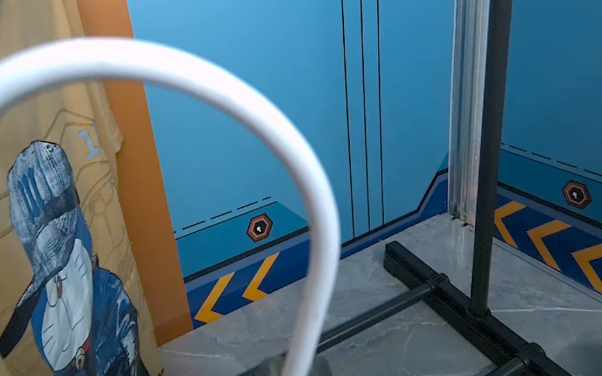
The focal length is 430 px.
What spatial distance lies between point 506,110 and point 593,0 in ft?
0.741

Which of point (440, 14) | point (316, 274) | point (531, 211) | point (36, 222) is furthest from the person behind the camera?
point (531, 211)

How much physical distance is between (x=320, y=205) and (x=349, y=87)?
2.233ft

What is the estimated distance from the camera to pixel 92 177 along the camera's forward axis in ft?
1.367

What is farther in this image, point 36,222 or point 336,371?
point 336,371

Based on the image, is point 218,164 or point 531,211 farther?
point 531,211

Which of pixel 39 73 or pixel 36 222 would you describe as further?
pixel 36 222

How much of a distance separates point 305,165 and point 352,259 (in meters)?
0.765

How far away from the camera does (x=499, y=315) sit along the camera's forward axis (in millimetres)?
666

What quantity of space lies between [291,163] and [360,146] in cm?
72.7

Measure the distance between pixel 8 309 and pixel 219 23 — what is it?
1.410 feet

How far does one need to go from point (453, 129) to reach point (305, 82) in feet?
1.224

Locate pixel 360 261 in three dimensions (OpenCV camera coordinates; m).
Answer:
(0.108, 0.119, 0.803)

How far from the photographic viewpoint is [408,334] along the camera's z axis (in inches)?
25.50

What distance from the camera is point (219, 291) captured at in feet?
2.355

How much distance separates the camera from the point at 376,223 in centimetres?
86.3

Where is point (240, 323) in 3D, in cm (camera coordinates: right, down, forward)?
(-9.5, 19.3, 69.5)

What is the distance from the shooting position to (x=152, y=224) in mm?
617

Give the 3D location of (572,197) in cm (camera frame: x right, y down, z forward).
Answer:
(46.2, 1.1, 74.3)

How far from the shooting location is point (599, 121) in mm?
663

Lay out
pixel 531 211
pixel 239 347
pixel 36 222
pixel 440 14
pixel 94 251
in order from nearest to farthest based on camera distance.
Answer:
pixel 36 222, pixel 94 251, pixel 239 347, pixel 440 14, pixel 531 211

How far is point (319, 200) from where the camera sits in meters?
0.062

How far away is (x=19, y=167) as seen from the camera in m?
0.283
